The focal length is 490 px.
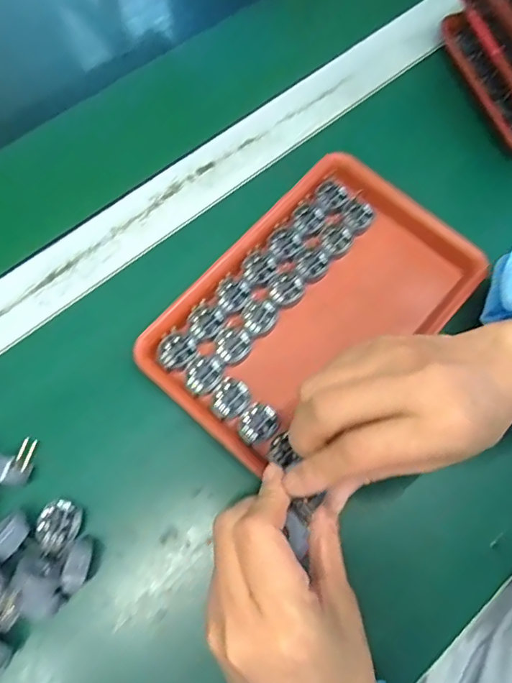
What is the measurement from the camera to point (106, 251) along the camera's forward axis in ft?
1.268

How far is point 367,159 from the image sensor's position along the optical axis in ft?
1.747

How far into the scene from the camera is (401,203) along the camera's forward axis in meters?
0.398

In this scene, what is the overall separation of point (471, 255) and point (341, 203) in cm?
10.9

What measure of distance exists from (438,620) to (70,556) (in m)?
0.237

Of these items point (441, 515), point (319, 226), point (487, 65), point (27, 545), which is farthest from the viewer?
point (487, 65)

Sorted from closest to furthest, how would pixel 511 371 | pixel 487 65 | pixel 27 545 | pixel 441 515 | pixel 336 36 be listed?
pixel 511 371 → pixel 27 545 → pixel 441 515 → pixel 487 65 → pixel 336 36

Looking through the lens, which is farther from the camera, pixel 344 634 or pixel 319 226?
pixel 319 226

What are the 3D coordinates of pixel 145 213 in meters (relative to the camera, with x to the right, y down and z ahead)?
(-0.090, -0.104, 0.401)

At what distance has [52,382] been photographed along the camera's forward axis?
39.5cm

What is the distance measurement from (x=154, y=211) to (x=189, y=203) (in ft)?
0.095

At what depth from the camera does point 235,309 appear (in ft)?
1.209

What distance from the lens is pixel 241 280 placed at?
375 millimetres

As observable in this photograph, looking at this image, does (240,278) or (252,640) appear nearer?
(252,640)

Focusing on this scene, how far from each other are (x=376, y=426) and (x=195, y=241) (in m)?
0.281

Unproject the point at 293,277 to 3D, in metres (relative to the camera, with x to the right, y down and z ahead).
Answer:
(0.028, -0.049, 0.378)

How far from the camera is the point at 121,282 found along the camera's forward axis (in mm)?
423

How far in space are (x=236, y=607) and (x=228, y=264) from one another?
236 mm

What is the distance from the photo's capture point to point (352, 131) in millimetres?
520

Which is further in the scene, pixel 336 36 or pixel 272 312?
pixel 336 36

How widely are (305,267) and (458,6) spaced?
0.292 m

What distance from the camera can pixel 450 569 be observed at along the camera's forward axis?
13.14 inches

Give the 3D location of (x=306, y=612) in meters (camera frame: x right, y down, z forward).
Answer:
(0.021, 0.113, 0.206)
